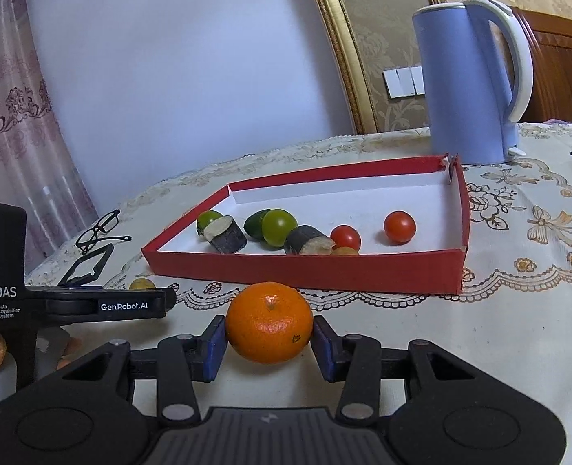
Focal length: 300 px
1. Which of the blue kettle at 472,84 and the worktop at 517,345 is the camera farther from? Answer in a sentence.
That's the blue kettle.
2. Depth to the spot at 322,246, please. Use centimetres. Tell me briefly.
22.3 cm from the camera.
3. Tell me how far into the scene the red box at 313,271 sits, measured from the camera. Use centimetres. Tell me briefly.
Around 21.5 cm.
4. What's the camera depth reading for the orange at 270,322 (centimetres)? Tell me briefly.
Around 11.6 cm.
5. How far from the camera would you say the spot at 143,355 is (centimetres)? Answer in a sentence.
I'd say 8.1 cm.
6. The spot at 153,333: more than 50 cm from the lens or not? True or false?
false
